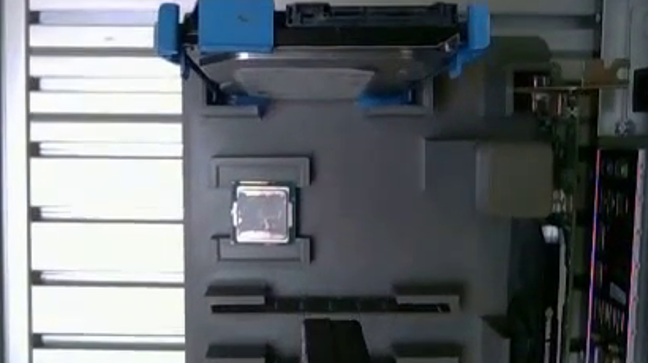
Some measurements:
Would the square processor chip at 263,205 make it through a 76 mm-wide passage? Yes.
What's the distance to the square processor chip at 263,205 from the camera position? Maybe 359 mm.
